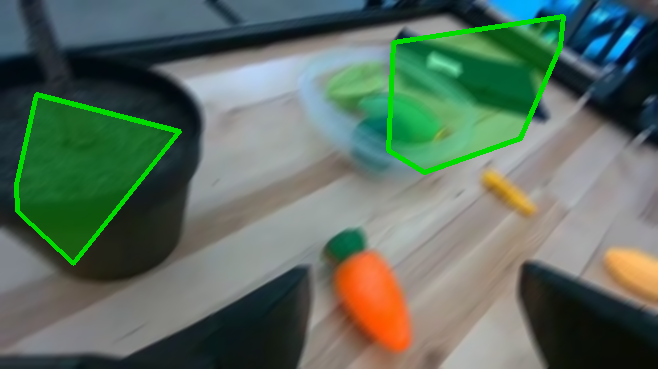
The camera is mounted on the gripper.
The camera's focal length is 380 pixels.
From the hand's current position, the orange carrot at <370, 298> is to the left.
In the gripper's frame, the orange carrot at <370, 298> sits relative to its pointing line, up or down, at 8.3 cm down.
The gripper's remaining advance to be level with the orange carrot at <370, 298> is 12.3 cm.
